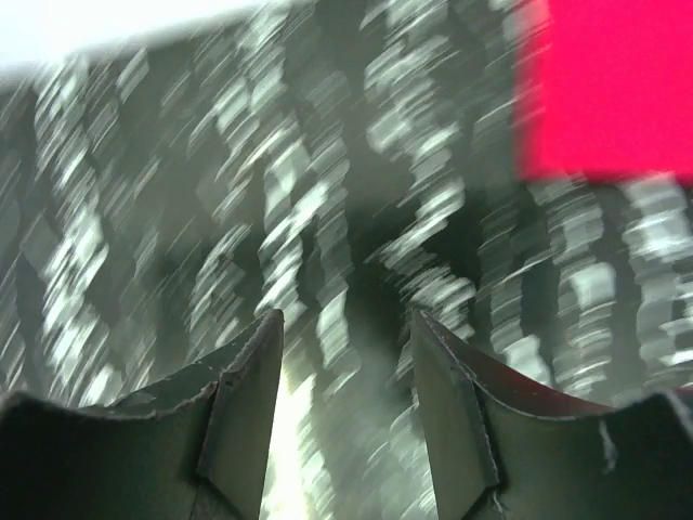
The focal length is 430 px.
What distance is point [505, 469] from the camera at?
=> 6.4 cm
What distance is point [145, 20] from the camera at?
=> 38.8 cm
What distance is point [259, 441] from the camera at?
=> 11.2 cm
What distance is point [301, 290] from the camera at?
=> 35.0 cm
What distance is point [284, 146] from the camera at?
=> 36.0 cm
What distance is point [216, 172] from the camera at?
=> 37.1 cm
